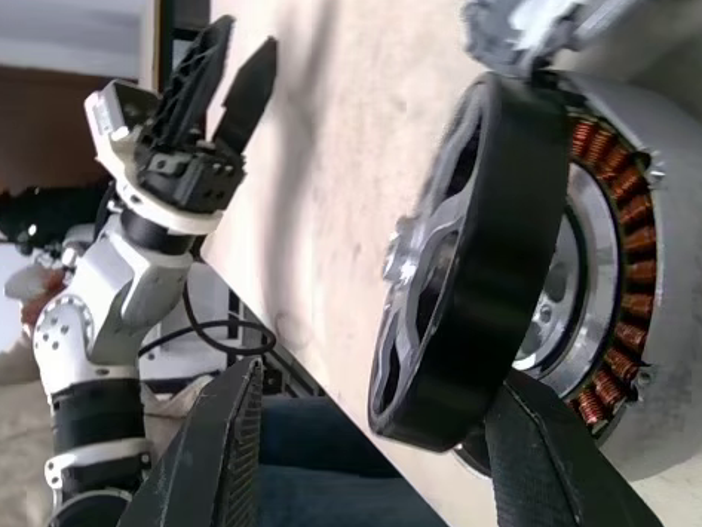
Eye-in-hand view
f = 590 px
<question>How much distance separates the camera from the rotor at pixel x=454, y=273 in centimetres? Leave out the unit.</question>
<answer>8.7</answer>
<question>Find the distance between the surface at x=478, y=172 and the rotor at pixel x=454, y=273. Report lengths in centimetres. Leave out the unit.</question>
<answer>1.6</answer>
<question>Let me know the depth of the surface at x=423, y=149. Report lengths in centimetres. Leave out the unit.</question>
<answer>23.3</answer>
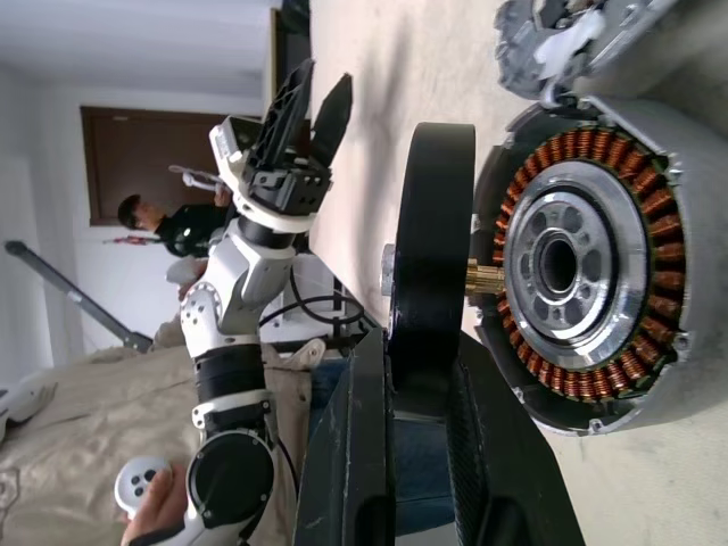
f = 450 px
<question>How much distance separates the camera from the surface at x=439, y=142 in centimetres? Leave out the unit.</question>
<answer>8.9</answer>
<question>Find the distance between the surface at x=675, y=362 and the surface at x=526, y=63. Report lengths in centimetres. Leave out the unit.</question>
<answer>10.5</answer>
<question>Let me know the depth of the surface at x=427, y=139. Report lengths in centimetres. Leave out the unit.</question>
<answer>9.0</answer>
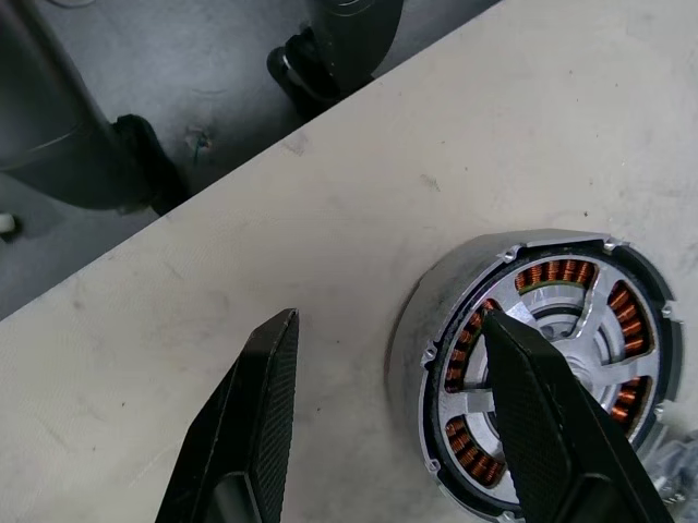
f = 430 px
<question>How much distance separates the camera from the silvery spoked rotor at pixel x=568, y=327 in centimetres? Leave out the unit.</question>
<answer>13.5</answer>
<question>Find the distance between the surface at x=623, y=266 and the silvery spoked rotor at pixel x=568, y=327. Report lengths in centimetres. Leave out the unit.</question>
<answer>2.8</answer>
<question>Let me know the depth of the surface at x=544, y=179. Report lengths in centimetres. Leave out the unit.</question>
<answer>16.3</answer>
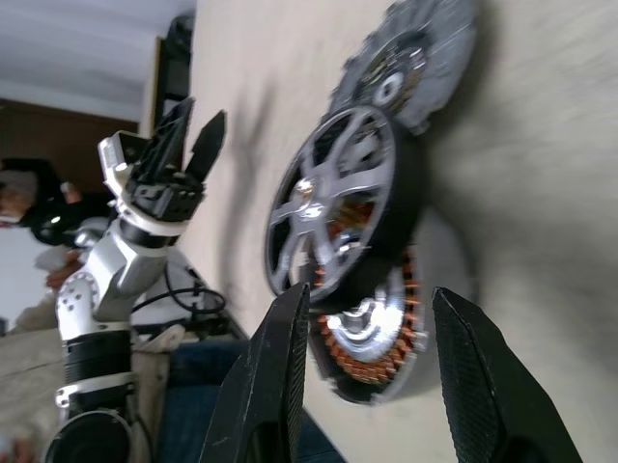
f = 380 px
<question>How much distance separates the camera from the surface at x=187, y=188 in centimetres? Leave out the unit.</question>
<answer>32.7</answer>
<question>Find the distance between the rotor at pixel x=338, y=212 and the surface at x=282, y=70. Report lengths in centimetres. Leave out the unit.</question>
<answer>22.5</answer>
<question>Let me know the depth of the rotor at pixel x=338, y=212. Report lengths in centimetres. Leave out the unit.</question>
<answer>13.7</answer>
